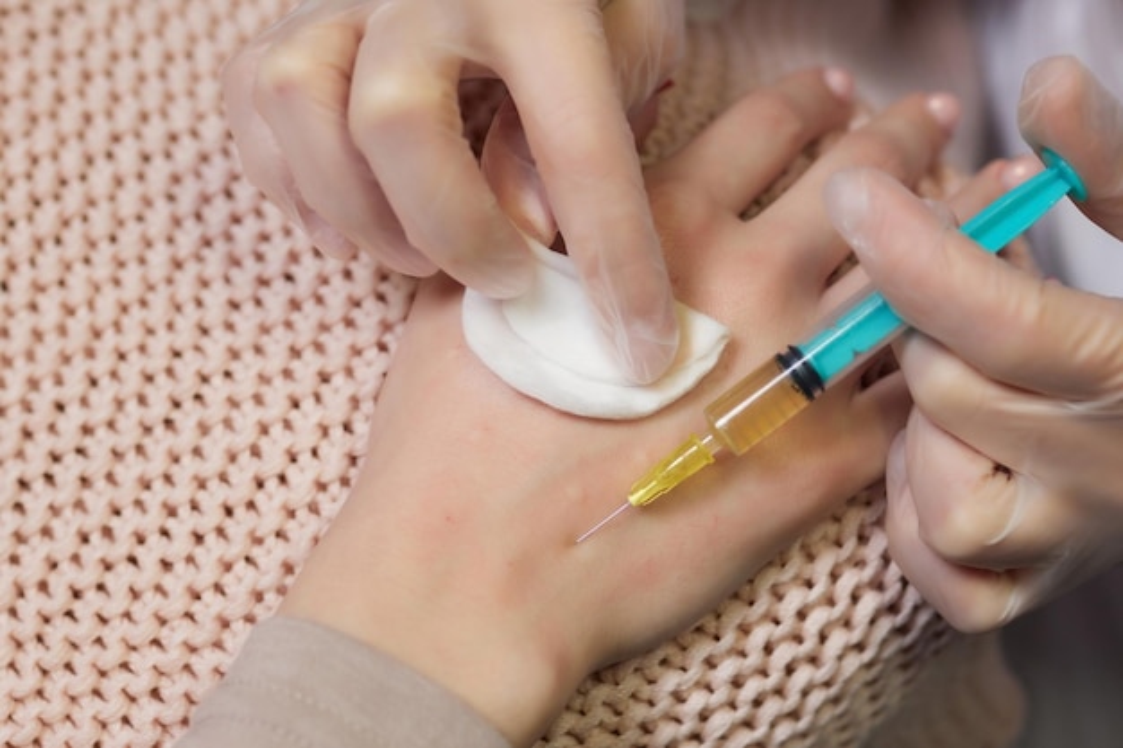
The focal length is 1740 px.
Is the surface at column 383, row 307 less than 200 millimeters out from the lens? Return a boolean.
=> False
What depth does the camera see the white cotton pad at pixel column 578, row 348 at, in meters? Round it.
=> Looks like 0.34 meters.
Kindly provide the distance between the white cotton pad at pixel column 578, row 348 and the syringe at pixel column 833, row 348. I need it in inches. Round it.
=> 2 inches
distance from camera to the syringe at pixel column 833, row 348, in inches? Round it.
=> Around 13 inches.
